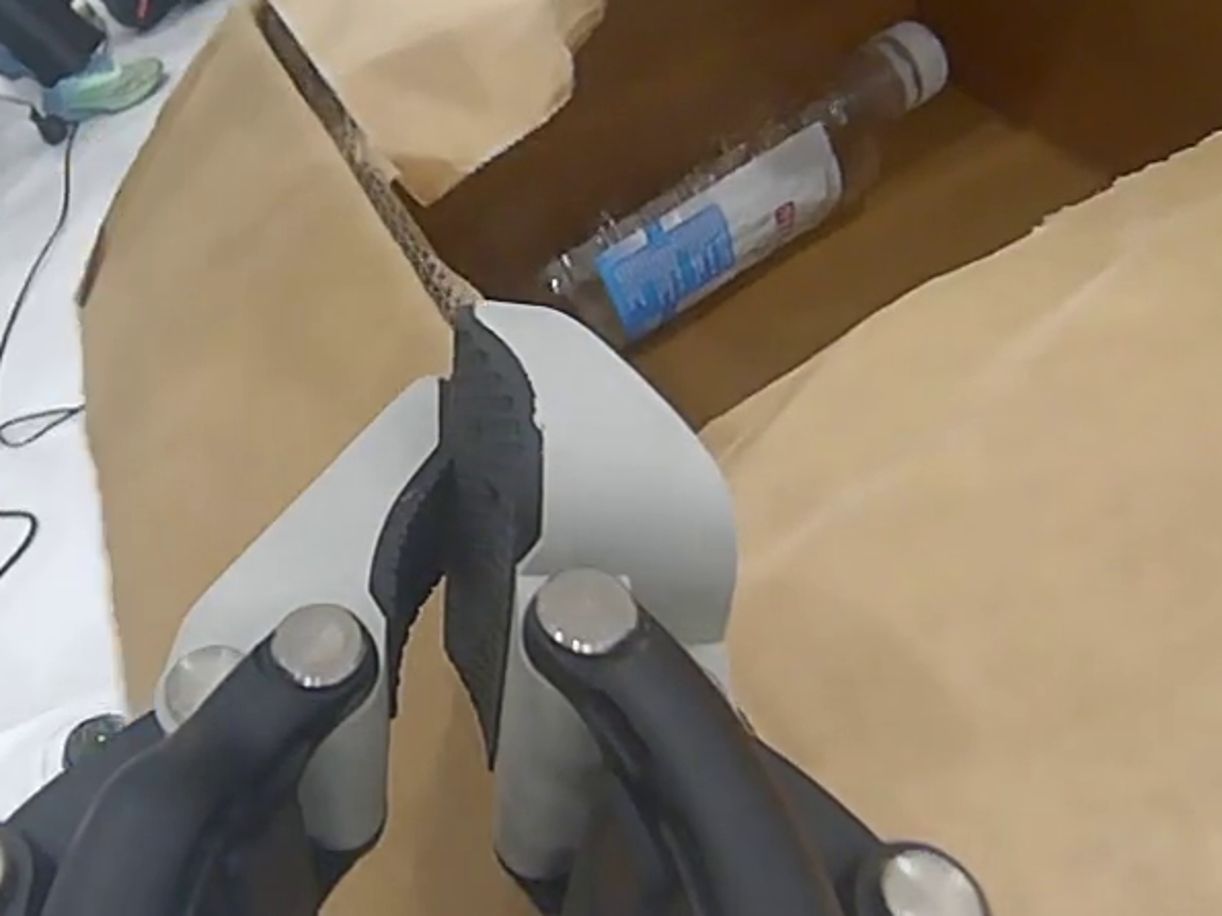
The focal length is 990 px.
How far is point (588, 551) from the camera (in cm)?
9.5
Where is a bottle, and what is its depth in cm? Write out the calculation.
Location: (645, 268)
Endpoints: (729, 150), (792, 241)
Span in pixels = √((792 − 729)² + (241 − 150)²) = 111 px
Actual span ≈ 4.0 cm
Depth = focal length × actual span ÷ span in pixels = 990 × 4.0 ÷ 111 = 35.7 cm
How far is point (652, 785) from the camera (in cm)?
7.7
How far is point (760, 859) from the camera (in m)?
0.070
